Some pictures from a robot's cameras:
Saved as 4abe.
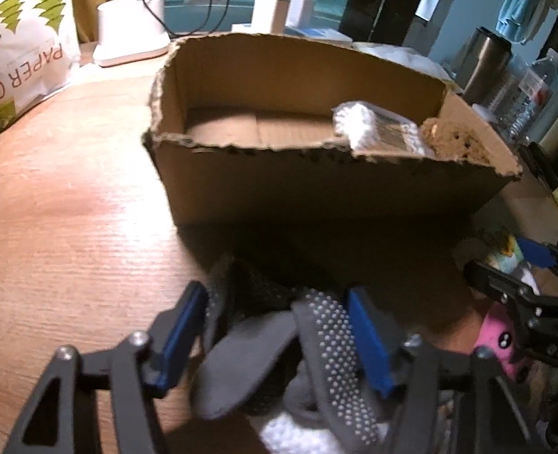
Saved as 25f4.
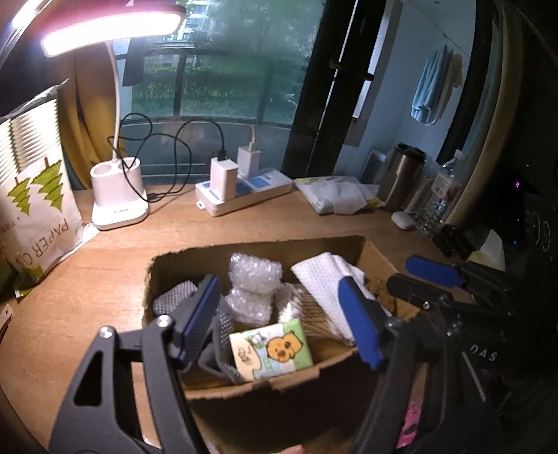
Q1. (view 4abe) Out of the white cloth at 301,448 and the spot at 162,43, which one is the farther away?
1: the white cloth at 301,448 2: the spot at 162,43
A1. 2: the spot at 162,43

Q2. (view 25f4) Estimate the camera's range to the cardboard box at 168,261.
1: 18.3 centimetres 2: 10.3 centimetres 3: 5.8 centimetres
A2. 1: 18.3 centimetres

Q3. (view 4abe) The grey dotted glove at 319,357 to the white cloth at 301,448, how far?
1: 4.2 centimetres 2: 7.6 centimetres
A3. 1: 4.2 centimetres

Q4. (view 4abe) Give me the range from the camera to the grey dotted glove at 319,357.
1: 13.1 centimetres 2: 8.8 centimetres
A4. 2: 8.8 centimetres

